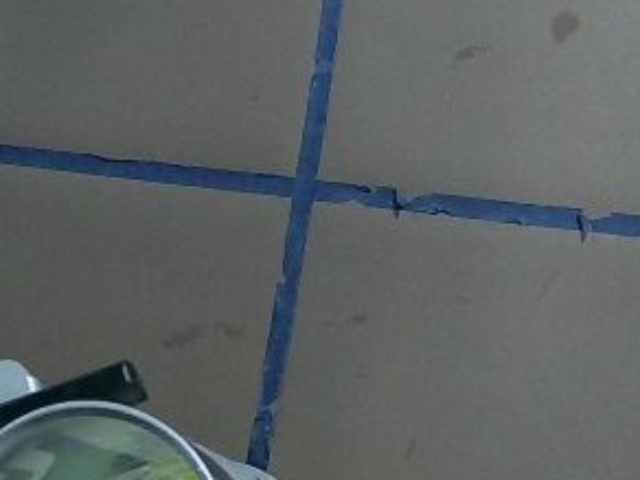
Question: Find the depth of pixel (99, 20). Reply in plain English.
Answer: The range from the camera to pixel (99, 20) is 51.1 cm.

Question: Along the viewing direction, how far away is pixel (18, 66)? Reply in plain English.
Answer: Measured from the camera, pixel (18, 66) is 51.0 cm away.

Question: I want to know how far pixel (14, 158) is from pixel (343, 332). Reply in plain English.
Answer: Between pixel (14, 158) and pixel (343, 332), the distance is 18.6 cm.

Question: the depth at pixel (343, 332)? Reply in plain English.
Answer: From the lens, pixel (343, 332) is about 45.7 cm away.

